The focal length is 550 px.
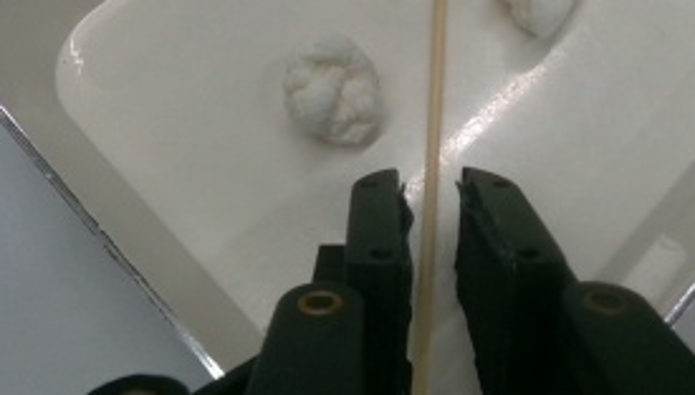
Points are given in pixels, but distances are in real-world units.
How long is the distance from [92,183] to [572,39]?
0.113 m

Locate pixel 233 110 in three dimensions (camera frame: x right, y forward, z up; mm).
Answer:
(-26, 128, 20)

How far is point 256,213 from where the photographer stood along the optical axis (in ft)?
0.393

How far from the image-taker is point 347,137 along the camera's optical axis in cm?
11.8

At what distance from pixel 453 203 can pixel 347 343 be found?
6.1cm

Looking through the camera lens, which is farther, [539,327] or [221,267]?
[221,267]

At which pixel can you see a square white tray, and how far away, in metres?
(26,21), 0.128 metres

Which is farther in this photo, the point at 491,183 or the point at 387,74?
the point at 387,74

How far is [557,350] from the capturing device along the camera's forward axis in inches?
2.77

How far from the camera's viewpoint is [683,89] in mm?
122

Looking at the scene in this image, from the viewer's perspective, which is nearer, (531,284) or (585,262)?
(531,284)

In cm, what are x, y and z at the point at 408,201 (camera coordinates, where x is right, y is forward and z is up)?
(1.3, 11.7, -0.1)

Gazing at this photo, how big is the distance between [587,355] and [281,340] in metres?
0.034

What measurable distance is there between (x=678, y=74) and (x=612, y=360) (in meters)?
0.094

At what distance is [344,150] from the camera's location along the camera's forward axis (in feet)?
0.404

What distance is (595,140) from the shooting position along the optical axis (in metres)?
0.120

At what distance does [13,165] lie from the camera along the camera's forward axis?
0.130 metres

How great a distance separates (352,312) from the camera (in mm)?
68

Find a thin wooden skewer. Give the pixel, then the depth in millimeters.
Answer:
[435, 72], 128 millimeters
